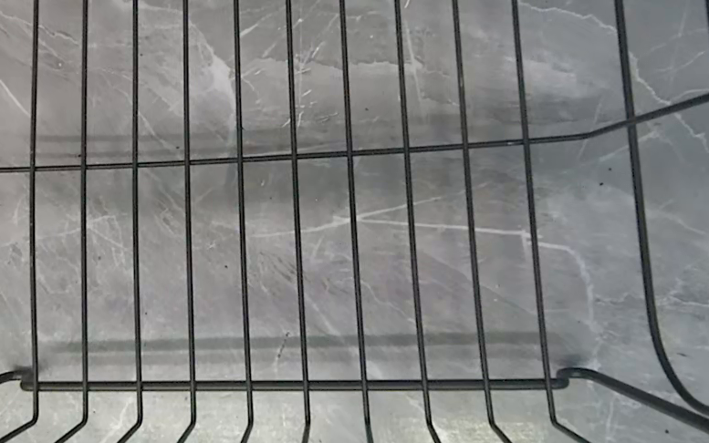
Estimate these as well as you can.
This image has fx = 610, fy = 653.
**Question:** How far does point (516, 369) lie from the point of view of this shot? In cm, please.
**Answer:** approx. 31.9 cm

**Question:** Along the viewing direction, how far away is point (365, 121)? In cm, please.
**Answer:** approx. 31.4 cm

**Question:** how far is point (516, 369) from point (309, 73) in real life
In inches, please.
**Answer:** approx. 6.6 in

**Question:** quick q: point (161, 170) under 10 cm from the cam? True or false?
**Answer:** false

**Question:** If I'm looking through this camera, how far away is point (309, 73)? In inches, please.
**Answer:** approx. 12.3 in

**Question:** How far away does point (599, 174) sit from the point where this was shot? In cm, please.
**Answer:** approx. 32.0 cm

